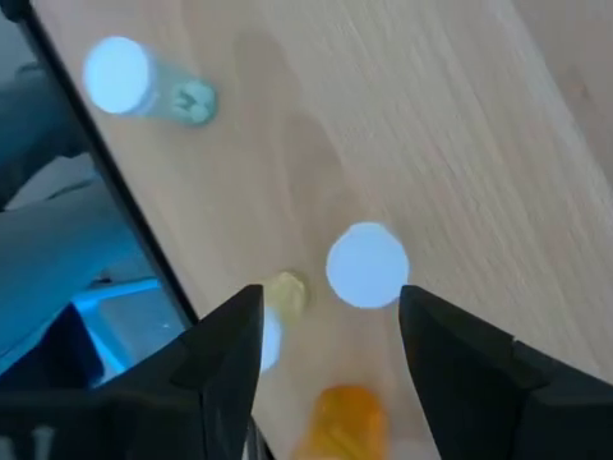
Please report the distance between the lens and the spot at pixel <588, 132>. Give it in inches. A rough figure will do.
approx. 8 inches

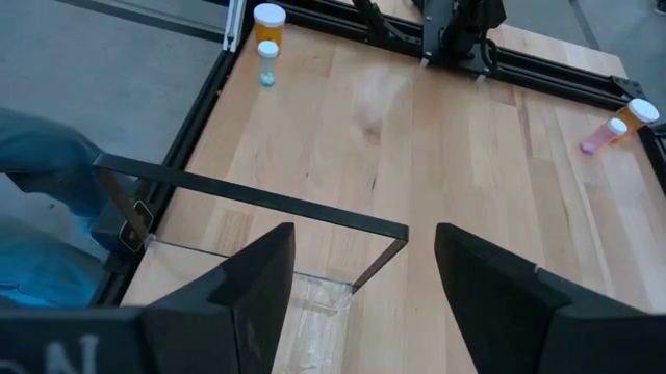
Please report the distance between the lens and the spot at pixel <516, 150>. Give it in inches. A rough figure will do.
approx. 21 inches

